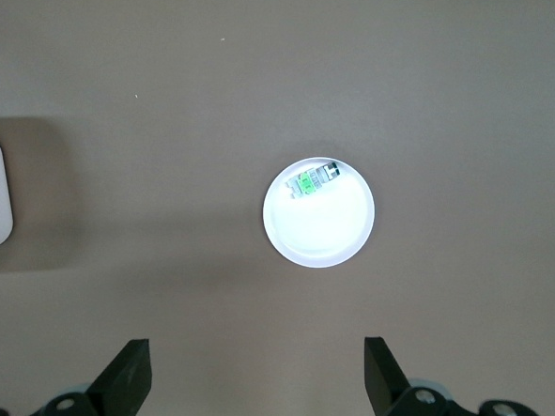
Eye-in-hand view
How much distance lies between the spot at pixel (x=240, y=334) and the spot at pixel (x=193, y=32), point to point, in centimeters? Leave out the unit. 51.6
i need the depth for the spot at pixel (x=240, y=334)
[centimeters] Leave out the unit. 64.7
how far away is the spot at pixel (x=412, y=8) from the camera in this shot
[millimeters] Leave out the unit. 578
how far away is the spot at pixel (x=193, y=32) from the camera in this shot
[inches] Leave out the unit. 22.9
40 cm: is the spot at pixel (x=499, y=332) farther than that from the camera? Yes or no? Yes
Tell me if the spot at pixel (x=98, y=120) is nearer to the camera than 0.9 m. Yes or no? Yes
